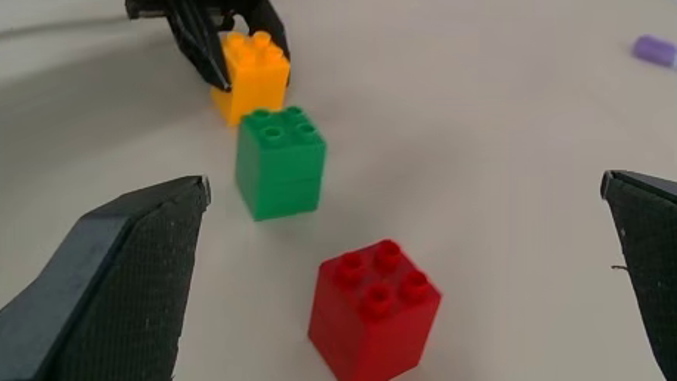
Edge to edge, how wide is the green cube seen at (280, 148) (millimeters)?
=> Around 42 millimeters across.
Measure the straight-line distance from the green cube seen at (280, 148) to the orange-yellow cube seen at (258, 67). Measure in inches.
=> About 3.0 inches.
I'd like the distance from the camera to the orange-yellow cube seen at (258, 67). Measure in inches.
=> It's 12.4 inches away.
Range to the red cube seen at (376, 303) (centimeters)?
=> 18.4 centimeters.
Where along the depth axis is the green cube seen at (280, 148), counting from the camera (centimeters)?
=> 25.5 centimeters.
